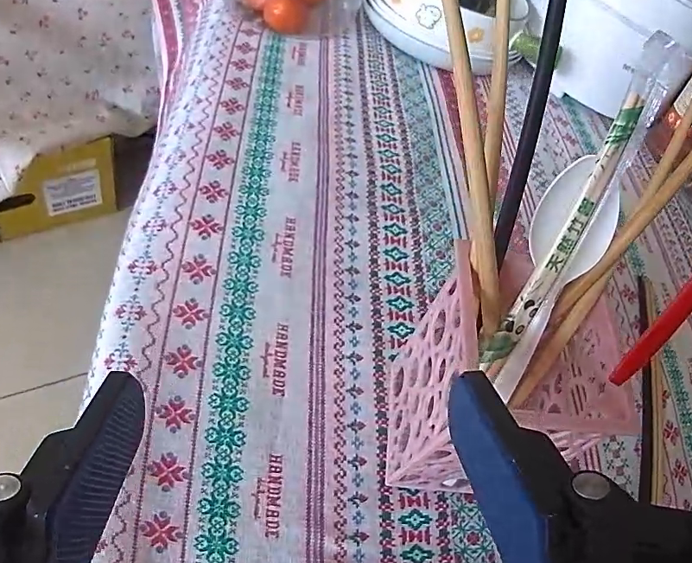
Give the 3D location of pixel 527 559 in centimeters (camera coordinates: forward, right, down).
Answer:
(7.2, 2.9, 4.4)

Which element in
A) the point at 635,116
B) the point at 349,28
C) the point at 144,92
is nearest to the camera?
the point at 635,116

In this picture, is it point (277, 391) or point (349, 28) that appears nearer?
point (277, 391)

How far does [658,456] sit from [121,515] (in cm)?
30.8

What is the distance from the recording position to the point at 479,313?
211 millimetres

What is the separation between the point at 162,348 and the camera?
0.253 metres

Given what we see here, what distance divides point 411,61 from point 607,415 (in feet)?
1.264

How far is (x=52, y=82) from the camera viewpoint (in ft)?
1.716

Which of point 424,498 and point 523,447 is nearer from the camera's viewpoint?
point 523,447

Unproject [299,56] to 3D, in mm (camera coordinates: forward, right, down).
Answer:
(426, -38, -192)

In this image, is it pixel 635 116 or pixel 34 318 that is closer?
pixel 635 116

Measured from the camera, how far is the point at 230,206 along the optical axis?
0.313m

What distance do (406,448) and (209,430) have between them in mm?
91

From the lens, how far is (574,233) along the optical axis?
0.622 feet

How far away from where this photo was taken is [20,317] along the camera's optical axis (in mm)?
545

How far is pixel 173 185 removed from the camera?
313 millimetres

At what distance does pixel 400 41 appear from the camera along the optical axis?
1.484ft

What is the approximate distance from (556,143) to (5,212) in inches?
24.75

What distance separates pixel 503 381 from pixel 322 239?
0.148 metres

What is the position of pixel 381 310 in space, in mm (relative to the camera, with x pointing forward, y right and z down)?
(303, 20, 17)

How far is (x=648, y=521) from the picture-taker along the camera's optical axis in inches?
2.84

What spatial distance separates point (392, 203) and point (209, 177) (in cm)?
12.2

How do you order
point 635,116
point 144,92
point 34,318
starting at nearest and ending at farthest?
point 635,116, point 34,318, point 144,92
